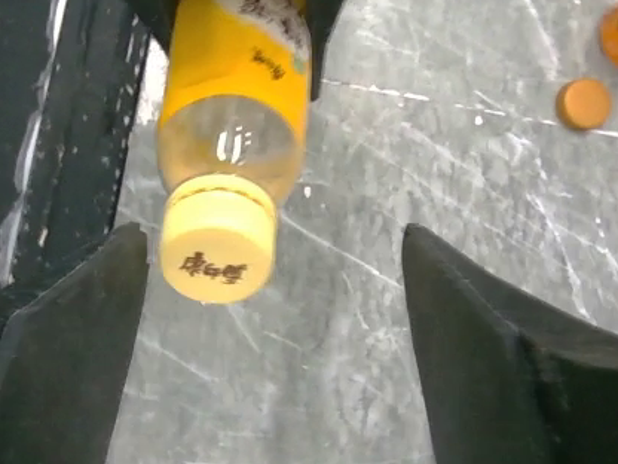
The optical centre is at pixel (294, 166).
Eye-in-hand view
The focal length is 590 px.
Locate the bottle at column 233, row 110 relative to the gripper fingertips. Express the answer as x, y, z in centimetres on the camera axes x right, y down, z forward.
(-1.2, -3.5, 2.3)

